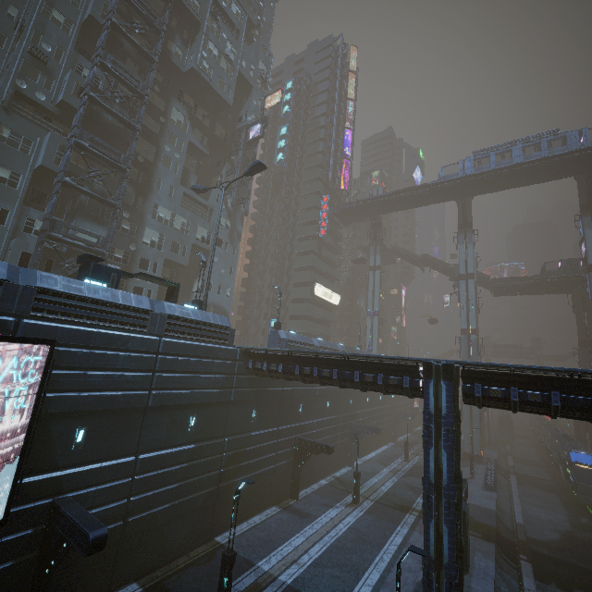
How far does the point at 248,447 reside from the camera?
21656 millimetres

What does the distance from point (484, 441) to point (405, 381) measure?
184 ft

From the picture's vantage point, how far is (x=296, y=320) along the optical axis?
171 feet

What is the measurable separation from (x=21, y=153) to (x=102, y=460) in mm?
23798

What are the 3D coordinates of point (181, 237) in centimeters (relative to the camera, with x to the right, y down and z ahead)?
(-1316, -677, 3409)

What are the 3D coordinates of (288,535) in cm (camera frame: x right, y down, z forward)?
(-53, 1612, 1995)

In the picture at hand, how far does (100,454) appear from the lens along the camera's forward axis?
45.2ft

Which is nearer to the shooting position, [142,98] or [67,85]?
[67,85]

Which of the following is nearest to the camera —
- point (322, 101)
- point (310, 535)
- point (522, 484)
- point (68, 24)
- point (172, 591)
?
point (172, 591)

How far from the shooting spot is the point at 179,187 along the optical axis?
3419 centimetres

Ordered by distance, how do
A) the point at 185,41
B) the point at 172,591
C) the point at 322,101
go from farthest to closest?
the point at 322,101 → the point at 185,41 → the point at 172,591

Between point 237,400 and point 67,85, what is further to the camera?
point 67,85

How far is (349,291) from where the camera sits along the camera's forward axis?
2867 inches

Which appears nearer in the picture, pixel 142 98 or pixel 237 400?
pixel 237 400

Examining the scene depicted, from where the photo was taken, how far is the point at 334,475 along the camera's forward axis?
31.6 m

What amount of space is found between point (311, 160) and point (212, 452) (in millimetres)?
55605

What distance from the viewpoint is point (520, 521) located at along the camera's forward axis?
26172 millimetres

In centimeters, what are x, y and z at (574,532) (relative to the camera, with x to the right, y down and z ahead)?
(2516, 2132, 2670)

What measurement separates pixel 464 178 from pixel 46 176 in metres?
52.6

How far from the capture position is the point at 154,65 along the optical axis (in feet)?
96.5

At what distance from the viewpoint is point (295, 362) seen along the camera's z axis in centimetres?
1912

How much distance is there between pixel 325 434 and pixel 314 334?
23687mm

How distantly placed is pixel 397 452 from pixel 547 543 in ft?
65.7
